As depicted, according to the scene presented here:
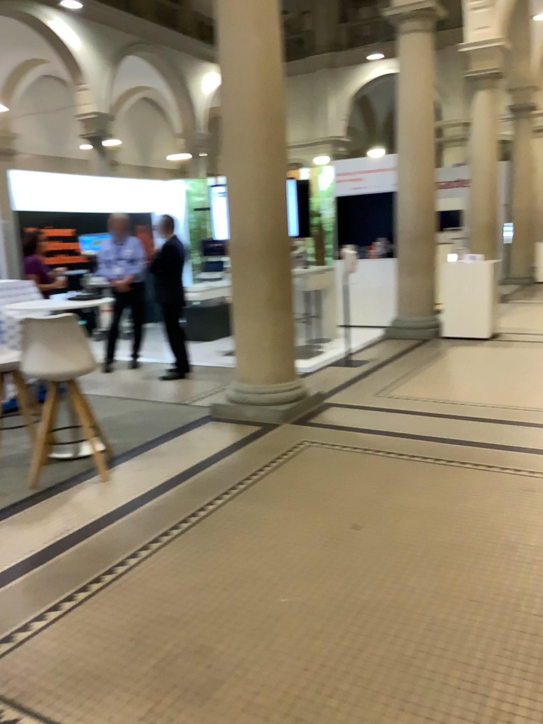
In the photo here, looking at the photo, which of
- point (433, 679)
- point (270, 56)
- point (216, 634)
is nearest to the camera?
point (433, 679)

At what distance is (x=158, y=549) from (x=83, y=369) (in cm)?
139

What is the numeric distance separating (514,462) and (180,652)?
8.27 ft

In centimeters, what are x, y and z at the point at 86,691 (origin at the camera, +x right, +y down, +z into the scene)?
(-62, 110, 217)

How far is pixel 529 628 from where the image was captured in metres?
2.40

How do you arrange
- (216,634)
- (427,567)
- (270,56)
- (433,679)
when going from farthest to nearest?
(270,56), (427,567), (216,634), (433,679)

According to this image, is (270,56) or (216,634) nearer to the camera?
(216,634)

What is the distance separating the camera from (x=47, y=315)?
4115 millimetres

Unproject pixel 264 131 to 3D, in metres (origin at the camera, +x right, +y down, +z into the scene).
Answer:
(-0.05, -1.77, 4.94)

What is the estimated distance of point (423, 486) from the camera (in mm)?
3732

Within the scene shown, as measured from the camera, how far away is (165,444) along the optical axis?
470 centimetres

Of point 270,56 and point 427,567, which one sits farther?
point 270,56

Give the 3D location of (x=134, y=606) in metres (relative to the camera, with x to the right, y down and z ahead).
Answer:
(-0.56, 1.01, 2.65)

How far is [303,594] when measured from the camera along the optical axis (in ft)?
8.83

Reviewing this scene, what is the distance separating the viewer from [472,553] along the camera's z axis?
2.96 m

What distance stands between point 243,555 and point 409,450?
5.55 feet

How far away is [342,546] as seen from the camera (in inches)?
121

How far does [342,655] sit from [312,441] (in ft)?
7.68

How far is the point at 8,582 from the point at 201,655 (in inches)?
42.1

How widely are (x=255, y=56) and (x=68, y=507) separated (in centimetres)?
346

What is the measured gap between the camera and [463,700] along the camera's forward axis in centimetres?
205

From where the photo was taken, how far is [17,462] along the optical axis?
452 centimetres
